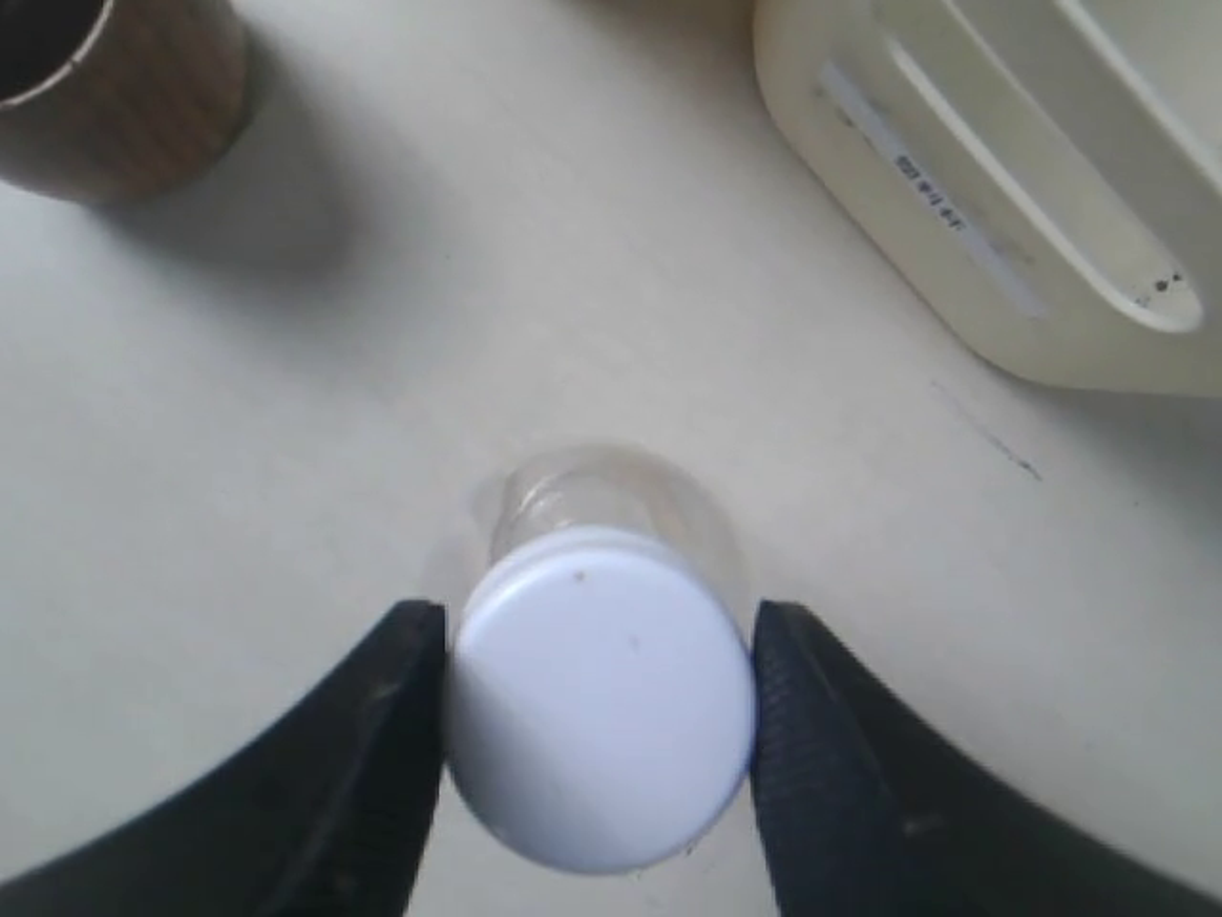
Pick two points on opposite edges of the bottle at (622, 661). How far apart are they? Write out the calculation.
Actual span: about 3.4 cm
Opposite edges: (453, 649), (748, 670)
Span in the image = sqrt((748 - 453)^2 + (670 - 649)^2) = 296 px
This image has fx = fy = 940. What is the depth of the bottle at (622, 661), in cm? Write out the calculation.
Distance = focal length * actual span / span in the image = 940 * 3.4 / 296 = 10.8 cm
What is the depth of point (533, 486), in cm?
26.3
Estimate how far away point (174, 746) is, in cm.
26.1
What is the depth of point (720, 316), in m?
0.265
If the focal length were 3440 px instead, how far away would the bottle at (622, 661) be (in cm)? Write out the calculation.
Distance = focal length * actual span / span in the image = 3440 * 3.4 / 296 = 39.5 cm
